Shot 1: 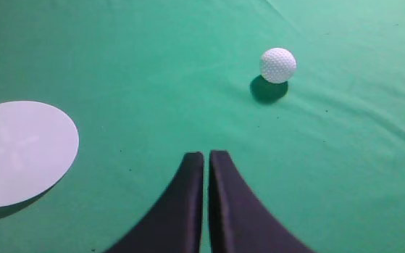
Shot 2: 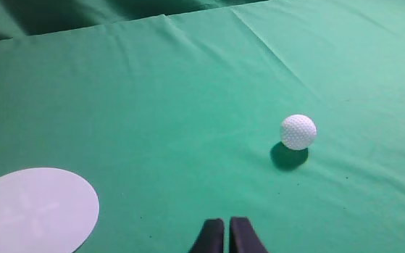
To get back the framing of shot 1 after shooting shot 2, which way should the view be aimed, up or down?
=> down
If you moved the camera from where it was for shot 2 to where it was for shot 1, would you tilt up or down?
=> down
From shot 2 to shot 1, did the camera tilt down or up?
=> down
